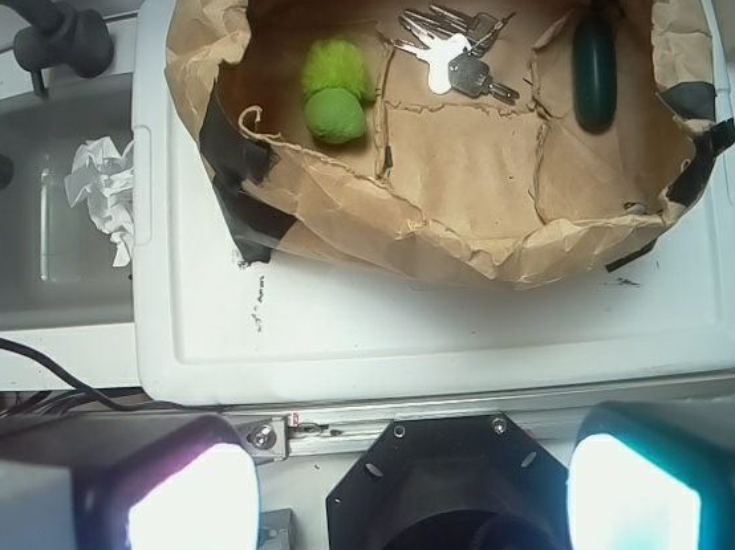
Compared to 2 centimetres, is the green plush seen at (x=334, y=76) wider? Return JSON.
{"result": true}
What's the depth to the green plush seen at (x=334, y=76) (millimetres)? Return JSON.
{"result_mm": 259}
